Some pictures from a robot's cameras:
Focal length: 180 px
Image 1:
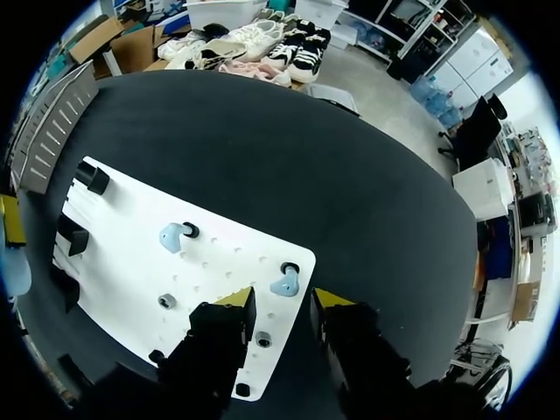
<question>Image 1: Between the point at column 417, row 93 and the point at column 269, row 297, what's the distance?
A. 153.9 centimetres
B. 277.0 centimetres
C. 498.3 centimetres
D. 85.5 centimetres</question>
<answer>B</answer>
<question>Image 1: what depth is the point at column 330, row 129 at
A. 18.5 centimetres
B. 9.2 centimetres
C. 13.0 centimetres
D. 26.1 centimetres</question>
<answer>A</answer>
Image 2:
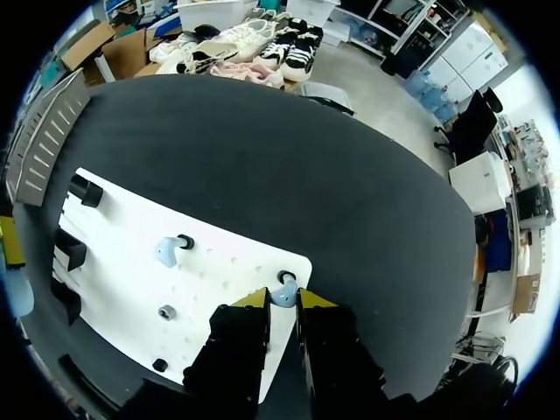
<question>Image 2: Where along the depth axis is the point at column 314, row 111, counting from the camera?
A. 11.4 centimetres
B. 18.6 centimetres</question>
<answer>B</answer>
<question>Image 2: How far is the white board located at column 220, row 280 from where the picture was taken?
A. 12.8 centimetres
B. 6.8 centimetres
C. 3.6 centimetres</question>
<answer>A</answer>
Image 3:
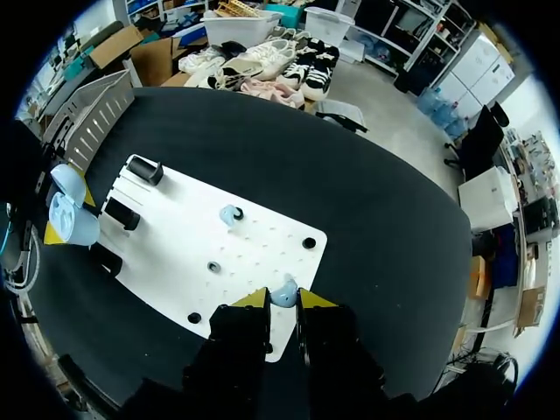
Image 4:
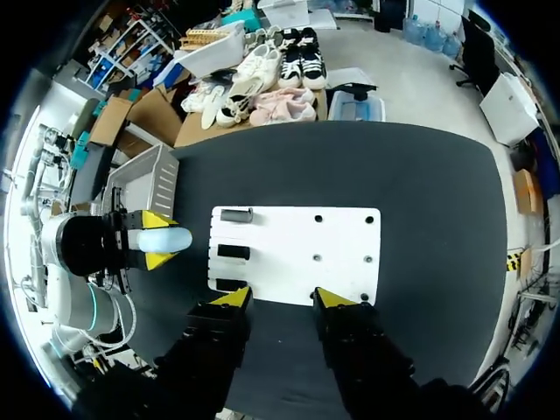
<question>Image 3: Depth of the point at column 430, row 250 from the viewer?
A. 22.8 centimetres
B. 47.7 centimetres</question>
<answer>A</answer>
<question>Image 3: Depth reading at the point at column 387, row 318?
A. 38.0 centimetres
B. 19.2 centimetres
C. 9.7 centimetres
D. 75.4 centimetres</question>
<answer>B</answer>
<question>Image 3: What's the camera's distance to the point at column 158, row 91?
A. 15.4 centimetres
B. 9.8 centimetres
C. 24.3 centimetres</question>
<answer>C</answer>
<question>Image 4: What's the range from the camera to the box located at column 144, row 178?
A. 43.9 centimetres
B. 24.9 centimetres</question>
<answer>A</answer>
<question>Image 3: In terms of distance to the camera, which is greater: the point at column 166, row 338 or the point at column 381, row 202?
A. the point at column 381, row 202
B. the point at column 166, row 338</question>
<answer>A</answer>
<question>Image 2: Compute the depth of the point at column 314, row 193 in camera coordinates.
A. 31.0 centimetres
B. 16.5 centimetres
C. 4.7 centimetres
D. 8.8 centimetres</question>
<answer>B</answer>
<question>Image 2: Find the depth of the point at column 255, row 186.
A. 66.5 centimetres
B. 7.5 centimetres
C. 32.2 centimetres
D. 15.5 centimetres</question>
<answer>D</answer>
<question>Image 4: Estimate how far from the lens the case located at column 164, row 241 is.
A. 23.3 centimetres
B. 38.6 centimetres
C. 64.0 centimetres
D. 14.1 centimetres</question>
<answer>D</answer>
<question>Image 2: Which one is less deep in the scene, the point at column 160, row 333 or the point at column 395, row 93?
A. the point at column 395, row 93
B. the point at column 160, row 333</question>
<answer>B</answer>
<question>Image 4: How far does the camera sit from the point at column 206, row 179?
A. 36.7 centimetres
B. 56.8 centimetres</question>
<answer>A</answer>
